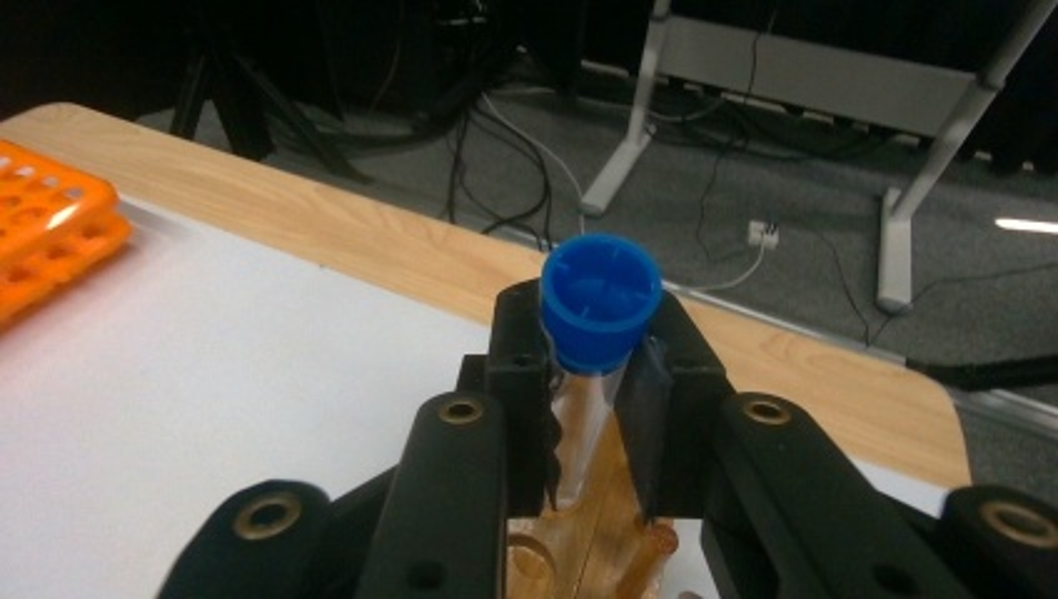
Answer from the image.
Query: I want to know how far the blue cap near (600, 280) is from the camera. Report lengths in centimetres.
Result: 9.0cm.
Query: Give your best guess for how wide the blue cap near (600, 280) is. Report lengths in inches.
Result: 0.7in.
